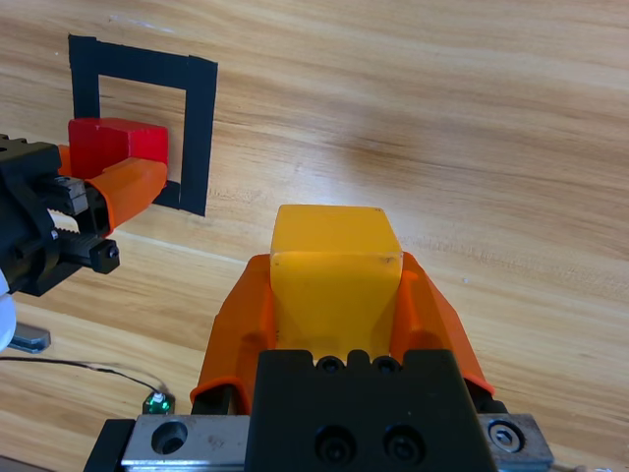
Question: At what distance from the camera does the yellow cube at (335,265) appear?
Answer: 119mm

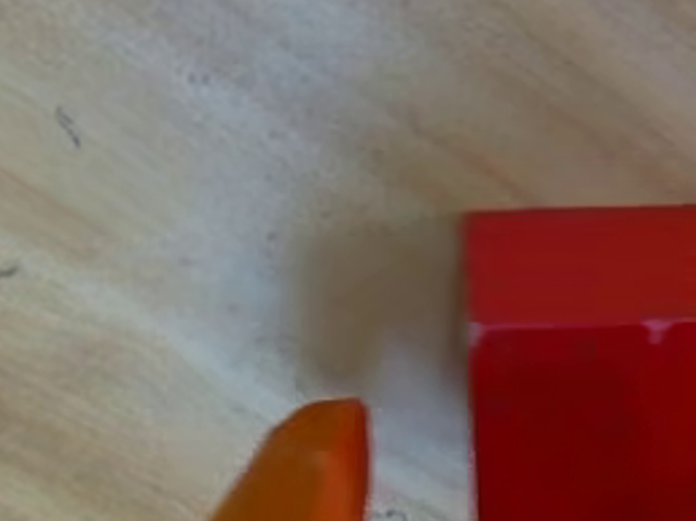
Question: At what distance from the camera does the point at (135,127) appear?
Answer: 148mm

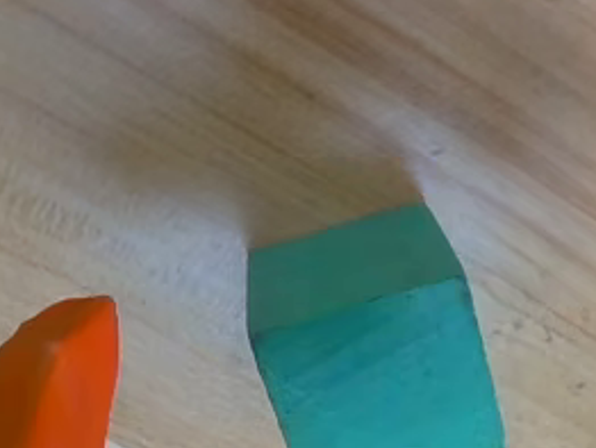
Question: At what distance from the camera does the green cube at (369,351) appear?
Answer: 161mm

